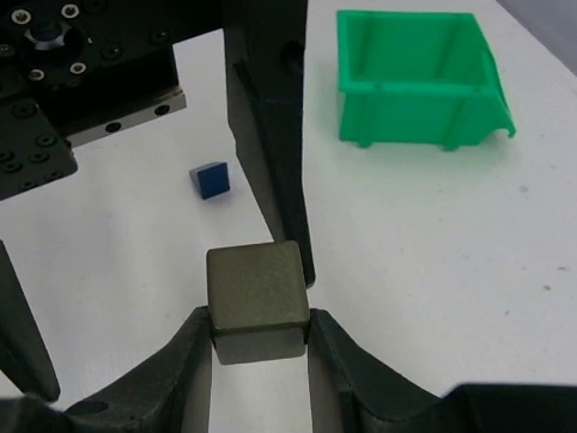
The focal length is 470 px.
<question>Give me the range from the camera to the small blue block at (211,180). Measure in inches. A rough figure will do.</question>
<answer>around 17 inches</answer>
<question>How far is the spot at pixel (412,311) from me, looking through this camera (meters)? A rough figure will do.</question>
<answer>around 0.39 meters</answer>
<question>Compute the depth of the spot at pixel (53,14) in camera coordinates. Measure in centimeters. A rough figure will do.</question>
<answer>around 14 centimeters</answer>
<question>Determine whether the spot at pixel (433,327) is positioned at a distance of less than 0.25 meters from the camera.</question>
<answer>no</answer>
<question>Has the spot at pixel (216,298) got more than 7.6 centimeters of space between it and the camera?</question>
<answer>yes</answer>
